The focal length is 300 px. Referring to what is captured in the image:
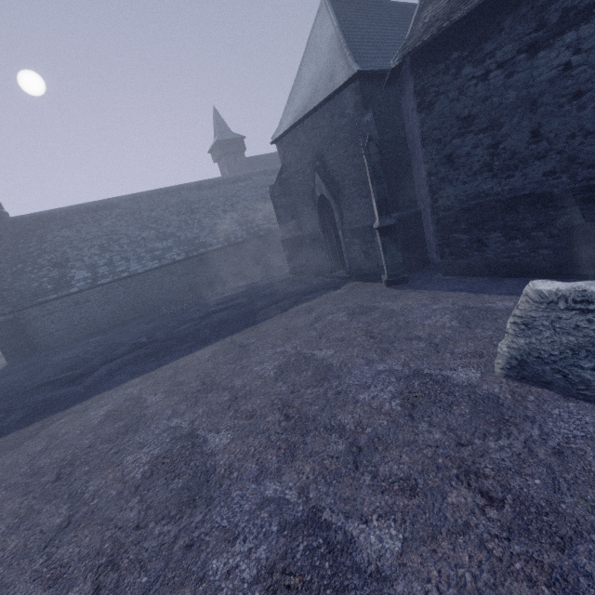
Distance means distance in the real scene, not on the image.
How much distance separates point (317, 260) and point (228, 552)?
14.1 m

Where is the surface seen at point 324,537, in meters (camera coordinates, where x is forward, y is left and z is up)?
(3.42, -0.32, -2.77)

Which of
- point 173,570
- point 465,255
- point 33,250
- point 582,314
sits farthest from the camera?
point 33,250

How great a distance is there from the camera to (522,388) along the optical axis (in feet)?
15.6

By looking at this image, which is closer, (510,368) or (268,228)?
(510,368)

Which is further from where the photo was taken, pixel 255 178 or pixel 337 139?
pixel 255 178

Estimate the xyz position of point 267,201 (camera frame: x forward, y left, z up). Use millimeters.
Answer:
(27766, 2820, 8980)

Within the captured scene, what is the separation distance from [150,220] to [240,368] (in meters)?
20.3

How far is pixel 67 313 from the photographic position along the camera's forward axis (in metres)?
19.0

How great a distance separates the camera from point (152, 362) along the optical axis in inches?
427

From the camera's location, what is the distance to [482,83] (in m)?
7.90

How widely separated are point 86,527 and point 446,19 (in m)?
13.1

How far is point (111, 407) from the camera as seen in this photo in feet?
26.9

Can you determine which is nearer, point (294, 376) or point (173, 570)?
point (173, 570)

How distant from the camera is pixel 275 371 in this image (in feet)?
24.9

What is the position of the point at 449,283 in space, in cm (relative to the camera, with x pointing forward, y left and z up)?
(1016, -519, 49)

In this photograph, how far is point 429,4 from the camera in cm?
871

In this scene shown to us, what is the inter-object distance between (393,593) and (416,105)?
38.1ft

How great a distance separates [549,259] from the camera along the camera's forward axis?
26.7 feet

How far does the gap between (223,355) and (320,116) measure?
10.7 meters

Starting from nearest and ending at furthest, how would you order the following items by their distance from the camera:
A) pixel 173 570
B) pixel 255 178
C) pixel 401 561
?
pixel 401 561
pixel 173 570
pixel 255 178

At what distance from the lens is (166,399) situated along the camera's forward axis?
25.5 ft

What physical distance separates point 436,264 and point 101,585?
12285mm
